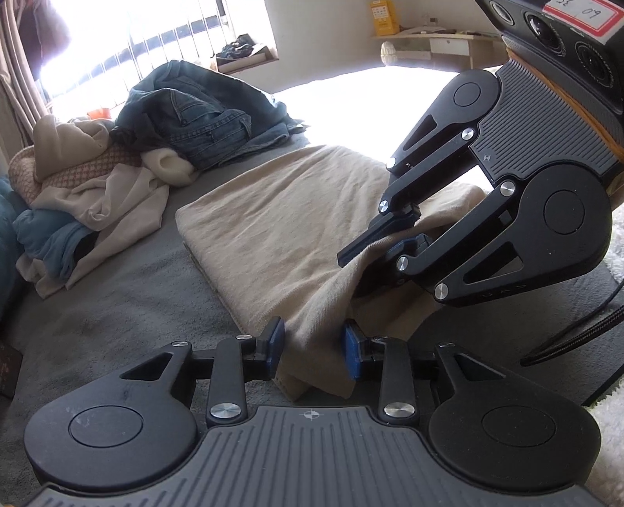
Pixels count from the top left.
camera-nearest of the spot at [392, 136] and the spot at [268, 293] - The spot at [268, 293]
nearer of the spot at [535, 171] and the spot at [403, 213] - The spot at [535, 171]
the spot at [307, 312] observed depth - 15.4cm
